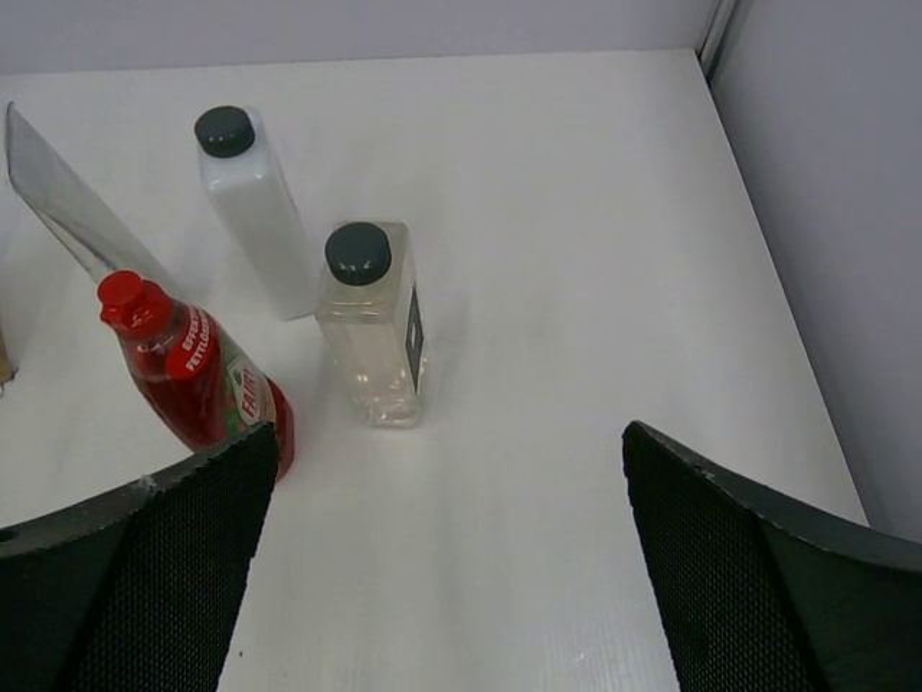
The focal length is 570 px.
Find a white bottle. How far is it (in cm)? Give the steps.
Location: (245, 183)
Edges: (228, 227), (290, 197)
Size in pixels = √((290 − 228)² + (227 − 197)²) = 69 px
Physical size ≈ 4.7 cm
Distance from the camera = focal length × physical size / size in pixels = 570 × 4.7 / 69 = 38.8 cm
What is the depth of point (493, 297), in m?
0.501
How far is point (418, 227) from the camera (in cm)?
54.4
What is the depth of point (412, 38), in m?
0.649
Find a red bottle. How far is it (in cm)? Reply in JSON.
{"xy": [190, 371], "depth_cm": 29.7}
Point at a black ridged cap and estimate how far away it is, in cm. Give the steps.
Location: (225, 136)
Edges: (201, 143), (249, 120)
Size in pixels = √((249 − 201)² + (143 − 120)²) = 53 px
Physical size ≈ 3.3 cm
Distance from the camera = focal length × physical size / size in pixels = 570 × 3.3 / 53 = 35.5 cm
